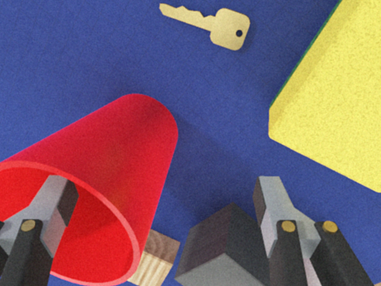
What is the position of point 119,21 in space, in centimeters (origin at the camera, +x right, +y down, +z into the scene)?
(-4.4, -7.5, 17.4)

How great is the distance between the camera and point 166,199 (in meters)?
0.24

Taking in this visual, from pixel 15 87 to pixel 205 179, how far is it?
0.17 meters

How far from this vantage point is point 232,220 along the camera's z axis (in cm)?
21.1

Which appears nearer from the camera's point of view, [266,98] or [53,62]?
[266,98]

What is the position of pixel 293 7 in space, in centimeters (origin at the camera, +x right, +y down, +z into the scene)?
(5.4, -7.1, 14.7)

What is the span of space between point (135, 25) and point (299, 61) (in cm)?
10.0

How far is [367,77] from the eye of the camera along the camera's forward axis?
12.1 cm

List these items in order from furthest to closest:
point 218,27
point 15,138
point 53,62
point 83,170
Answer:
point 15,138 > point 53,62 > point 218,27 > point 83,170

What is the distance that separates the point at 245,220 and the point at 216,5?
0.507ft

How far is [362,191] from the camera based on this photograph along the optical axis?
0.635ft

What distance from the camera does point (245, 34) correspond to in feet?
0.51

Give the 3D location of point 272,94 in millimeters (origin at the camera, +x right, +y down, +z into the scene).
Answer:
(51, -30, 174)

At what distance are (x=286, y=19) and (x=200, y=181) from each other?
0.422ft

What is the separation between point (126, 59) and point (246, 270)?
0.532 ft

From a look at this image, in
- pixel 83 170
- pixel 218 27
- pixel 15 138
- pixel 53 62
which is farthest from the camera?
pixel 15 138

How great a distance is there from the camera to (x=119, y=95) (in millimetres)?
201

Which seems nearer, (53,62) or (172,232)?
(53,62)

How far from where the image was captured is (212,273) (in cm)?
19.8

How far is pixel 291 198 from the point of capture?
0.692 feet

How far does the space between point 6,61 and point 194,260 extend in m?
0.20

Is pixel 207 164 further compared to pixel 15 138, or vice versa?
pixel 15 138

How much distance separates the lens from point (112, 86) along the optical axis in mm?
199
